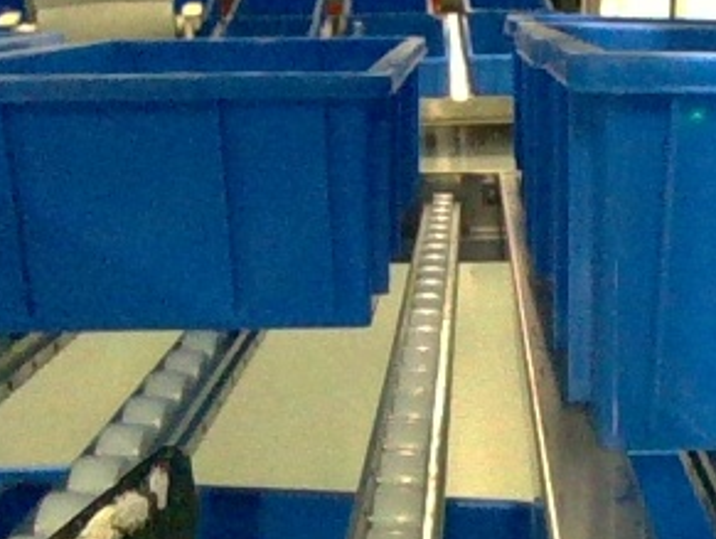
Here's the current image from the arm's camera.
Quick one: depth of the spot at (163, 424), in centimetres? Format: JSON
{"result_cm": 56.8}

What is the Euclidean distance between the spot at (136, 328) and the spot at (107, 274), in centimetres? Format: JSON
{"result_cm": 4.1}

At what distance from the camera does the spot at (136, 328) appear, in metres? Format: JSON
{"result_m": 0.693}

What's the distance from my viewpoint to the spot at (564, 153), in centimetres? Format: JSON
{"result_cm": 45.6}

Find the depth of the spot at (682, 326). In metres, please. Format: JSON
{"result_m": 0.394}

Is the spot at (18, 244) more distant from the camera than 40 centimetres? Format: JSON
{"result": true}

